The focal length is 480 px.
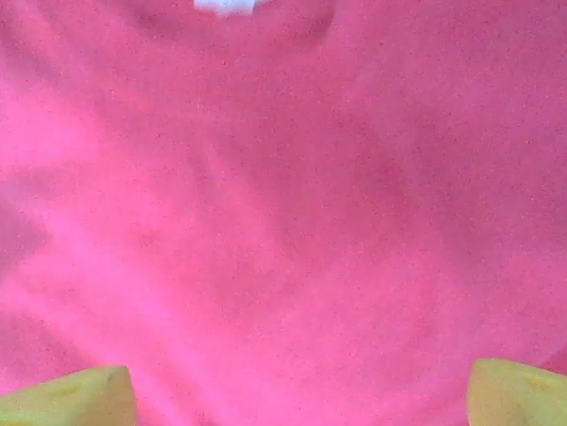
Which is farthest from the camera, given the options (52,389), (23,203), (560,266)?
(23,203)

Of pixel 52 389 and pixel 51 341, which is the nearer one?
pixel 52 389

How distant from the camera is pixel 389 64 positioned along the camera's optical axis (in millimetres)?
159

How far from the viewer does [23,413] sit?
0.240 feet

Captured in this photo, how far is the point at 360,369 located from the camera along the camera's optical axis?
0.176m

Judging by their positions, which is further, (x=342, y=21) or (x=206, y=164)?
(x=206, y=164)

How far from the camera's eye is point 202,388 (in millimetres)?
195

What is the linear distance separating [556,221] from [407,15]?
81 millimetres

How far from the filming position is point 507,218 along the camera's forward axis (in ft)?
0.496

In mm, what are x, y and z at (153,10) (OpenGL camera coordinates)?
(-52, 81, -190)

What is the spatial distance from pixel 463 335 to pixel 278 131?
9.6cm

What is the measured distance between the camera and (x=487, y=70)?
0.484 ft

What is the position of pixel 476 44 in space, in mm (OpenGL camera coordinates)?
(61, 53, -148)

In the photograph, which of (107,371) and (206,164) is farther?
(206,164)

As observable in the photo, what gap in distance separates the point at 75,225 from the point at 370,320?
0.122 meters

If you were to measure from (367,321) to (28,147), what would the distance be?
0.159 metres

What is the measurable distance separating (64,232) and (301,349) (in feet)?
0.352

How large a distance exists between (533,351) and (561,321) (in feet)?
0.043

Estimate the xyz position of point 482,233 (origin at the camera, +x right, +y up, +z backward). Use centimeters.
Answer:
(6.5, -0.7, -15.4)

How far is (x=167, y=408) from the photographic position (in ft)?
0.676

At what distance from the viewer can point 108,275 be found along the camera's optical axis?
196mm

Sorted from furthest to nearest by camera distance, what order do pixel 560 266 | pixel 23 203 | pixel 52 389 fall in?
pixel 23 203, pixel 560 266, pixel 52 389

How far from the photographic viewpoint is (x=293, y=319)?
0.177 metres
